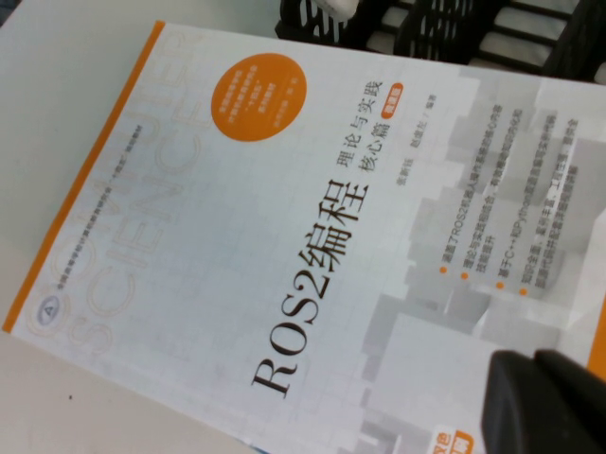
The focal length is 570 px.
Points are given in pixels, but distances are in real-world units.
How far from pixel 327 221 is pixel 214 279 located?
0.058 meters

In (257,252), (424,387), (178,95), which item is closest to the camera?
(424,387)

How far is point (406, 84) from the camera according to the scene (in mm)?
271

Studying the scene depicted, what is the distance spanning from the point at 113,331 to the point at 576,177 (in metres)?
0.214

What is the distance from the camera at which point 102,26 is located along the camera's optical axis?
53.2cm

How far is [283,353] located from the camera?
0.794ft

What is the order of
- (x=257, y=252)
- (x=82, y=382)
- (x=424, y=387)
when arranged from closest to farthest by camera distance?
(x=424, y=387) → (x=257, y=252) → (x=82, y=382)

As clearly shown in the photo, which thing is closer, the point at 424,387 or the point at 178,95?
the point at 424,387

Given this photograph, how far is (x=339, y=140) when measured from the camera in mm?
271

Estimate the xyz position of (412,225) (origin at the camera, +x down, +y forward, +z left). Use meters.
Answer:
(-0.006, 0.246, -0.048)

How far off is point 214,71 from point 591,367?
0.226 meters

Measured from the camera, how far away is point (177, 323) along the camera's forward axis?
26.2 cm

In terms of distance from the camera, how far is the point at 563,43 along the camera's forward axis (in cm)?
28.3

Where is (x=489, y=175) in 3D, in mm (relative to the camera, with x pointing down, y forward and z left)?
(-27, 244, -80)

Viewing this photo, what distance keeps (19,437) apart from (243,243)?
26.1cm

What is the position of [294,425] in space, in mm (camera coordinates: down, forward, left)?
(74, 230, 2)

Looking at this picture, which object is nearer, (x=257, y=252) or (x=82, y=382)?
(x=257, y=252)

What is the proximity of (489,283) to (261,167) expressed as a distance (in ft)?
0.387

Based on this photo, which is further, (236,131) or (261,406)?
(236,131)

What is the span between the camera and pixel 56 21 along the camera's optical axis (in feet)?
1.806

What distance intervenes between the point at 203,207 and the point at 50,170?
27.0 cm

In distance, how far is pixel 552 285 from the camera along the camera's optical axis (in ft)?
0.725

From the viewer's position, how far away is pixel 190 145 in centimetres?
29.5
